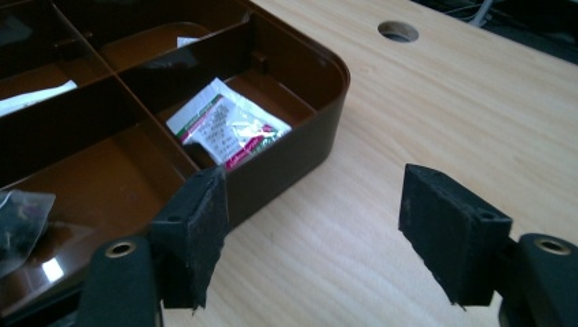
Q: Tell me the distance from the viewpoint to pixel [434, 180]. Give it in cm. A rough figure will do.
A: 9
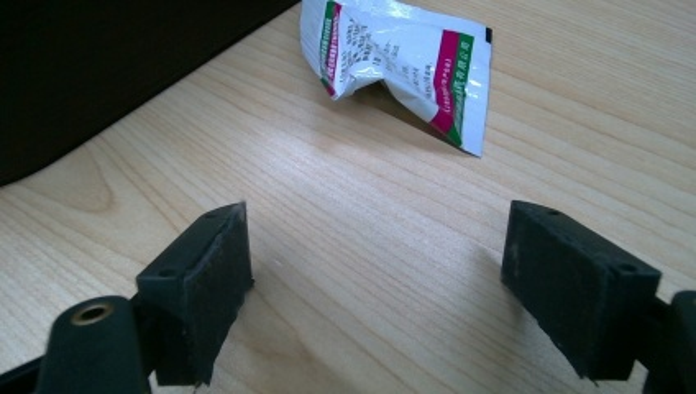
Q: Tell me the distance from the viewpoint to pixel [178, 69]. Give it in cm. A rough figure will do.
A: 14
